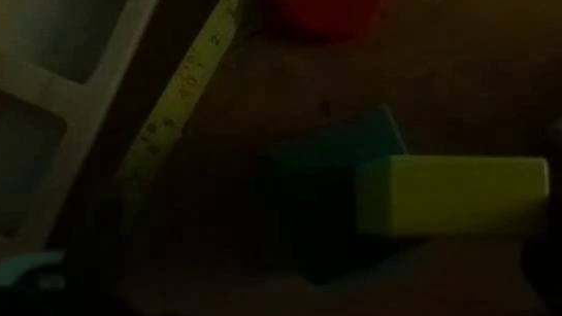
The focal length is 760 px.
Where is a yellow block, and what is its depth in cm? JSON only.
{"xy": [427, 197], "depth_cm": 15.4}
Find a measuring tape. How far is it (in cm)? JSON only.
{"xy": [162, 130], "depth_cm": 23.6}
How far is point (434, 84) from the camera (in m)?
0.24
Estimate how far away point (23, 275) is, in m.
0.12
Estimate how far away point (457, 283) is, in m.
0.23
